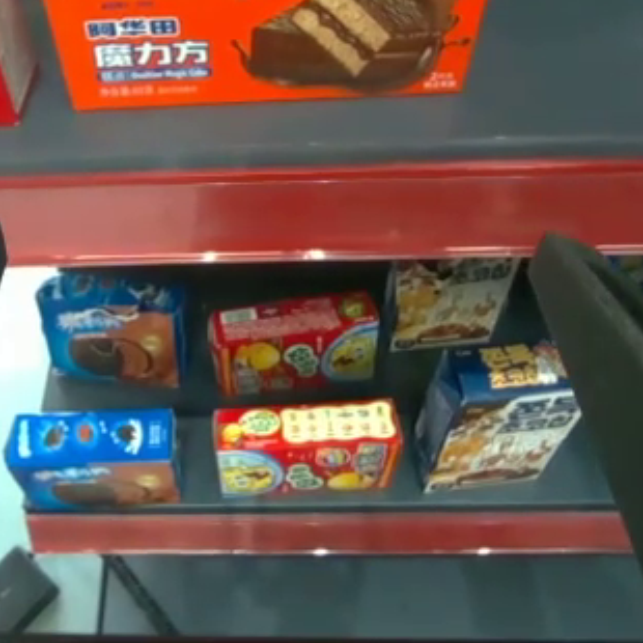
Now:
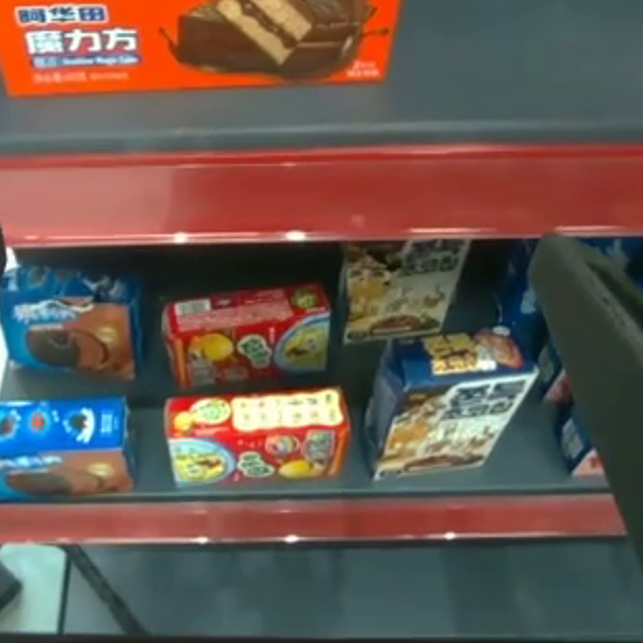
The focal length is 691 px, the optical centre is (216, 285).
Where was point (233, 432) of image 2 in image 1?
[283, 444]
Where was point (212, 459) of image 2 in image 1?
[261, 471]
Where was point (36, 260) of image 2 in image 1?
[82, 271]
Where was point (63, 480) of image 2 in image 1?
[110, 491]
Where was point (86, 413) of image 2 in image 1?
[133, 425]
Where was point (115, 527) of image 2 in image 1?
[156, 538]
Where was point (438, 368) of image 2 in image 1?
[497, 381]
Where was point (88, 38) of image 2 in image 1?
[158, 51]
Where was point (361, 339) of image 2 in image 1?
[409, 347]
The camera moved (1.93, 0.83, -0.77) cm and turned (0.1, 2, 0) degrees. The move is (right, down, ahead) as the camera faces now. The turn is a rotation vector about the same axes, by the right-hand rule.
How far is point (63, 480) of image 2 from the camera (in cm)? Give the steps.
Match in image 1: (110, 491)
Lens distortion: small
Corrected for the turn = (110, 491) rotated by (-0.1, -2, 0) degrees = (85, 494)
Parallax in x = 85 - 63 = 22 px
Pixels from centre = 85 - 216 = -131 px
Depth = (focal length × move right - pixels from centre × move ahead) / parallax = (691 × 1.93 - (-131) × (-0.77)) / 22 = (1333.63 - 100.87) / 22 = 1232.76 / 22 = 56.0 cm
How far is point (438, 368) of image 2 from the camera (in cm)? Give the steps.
Match in image 1: (497, 381)
Lens distortion: small
Corrected for the turn = (497, 381) rotated by (-0.1, -2, 0) degrees = (469, 381)
Parallax in x = 469 - 438 = 31 px
Pixels from centre = 469 - 216 = 253 px
Depth = (focal length × move right - pixels from centre × move ahead) / parallax = (691 × 1.93 - 253 × (-0.77)) / 31 = (1333.63 - (-194.81)) / 31 = 1528.44 / 31 = 49.3 cm
